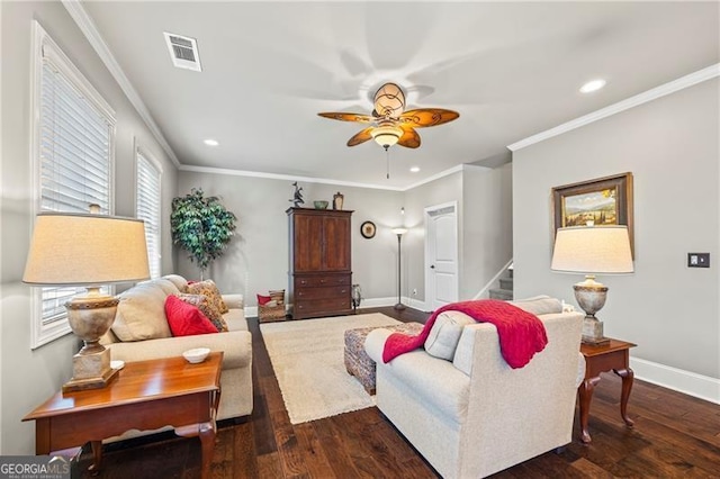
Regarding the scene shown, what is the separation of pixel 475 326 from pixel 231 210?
4.96 metres

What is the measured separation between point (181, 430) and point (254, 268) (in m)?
4.34

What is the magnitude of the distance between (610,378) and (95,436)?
393 centimetres

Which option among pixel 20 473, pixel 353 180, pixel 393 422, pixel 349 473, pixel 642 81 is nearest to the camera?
pixel 20 473

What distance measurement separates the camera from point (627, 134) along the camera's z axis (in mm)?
3016

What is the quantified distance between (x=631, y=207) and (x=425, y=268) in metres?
3.56

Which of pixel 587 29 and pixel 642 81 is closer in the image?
pixel 587 29

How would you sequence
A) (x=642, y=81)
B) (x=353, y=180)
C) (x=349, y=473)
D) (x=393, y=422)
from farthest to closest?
1. (x=353, y=180)
2. (x=642, y=81)
3. (x=393, y=422)
4. (x=349, y=473)

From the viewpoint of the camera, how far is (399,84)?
2.62 metres

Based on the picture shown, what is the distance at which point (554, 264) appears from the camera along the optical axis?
7.23ft

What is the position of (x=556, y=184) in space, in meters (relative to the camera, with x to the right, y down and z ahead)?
(2.34, -0.65, 3.64)

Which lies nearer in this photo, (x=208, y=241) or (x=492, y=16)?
(x=492, y=16)

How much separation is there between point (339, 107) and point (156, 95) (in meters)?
1.70

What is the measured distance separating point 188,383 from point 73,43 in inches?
83.9

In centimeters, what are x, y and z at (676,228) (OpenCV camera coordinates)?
(279, -9, 269)

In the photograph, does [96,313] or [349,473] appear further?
[349,473]

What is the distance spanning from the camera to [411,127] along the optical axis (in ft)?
9.08

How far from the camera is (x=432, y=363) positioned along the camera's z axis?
163 centimetres

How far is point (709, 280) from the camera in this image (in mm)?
2498

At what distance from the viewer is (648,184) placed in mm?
2869

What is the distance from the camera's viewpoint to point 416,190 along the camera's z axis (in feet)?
21.5

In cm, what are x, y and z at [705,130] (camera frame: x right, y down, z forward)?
(287, -90, 253)

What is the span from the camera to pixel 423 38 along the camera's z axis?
2055mm
